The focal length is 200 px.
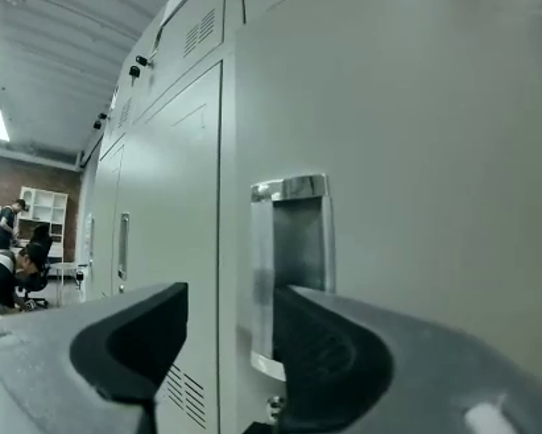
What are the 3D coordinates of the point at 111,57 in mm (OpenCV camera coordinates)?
(-1565, -1599, 1195)

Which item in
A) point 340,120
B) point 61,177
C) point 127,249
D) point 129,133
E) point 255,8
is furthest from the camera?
point 61,177

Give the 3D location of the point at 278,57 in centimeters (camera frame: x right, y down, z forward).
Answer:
(1.1, -12.3, 12.7)

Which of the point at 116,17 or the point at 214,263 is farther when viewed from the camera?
the point at 116,17

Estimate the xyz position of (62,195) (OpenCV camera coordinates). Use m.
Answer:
(-4.324, -0.274, 2.780)

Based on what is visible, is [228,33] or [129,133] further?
[129,133]

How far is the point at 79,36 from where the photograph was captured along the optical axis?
2.646 feet

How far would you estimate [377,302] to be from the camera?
92 millimetres

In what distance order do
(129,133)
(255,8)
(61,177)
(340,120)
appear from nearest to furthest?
(340,120), (255,8), (129,133), (61,177)

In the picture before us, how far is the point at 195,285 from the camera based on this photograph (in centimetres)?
16.4

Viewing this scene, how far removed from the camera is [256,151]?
13.6cm

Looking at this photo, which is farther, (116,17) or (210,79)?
(116,17)

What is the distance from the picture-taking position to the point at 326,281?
0.119 m

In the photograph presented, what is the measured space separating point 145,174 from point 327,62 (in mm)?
255

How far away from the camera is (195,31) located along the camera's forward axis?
0.664 ft

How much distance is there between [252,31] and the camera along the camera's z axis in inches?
5.61

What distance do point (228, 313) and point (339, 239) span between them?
0.318 feet

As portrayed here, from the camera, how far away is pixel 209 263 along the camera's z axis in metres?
0.157

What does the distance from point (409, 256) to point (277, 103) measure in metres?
0.121

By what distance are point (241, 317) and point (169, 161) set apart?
0.583ft

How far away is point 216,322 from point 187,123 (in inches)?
7.73

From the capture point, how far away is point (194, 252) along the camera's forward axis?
16.7cm

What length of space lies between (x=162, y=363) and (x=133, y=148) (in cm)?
33.7
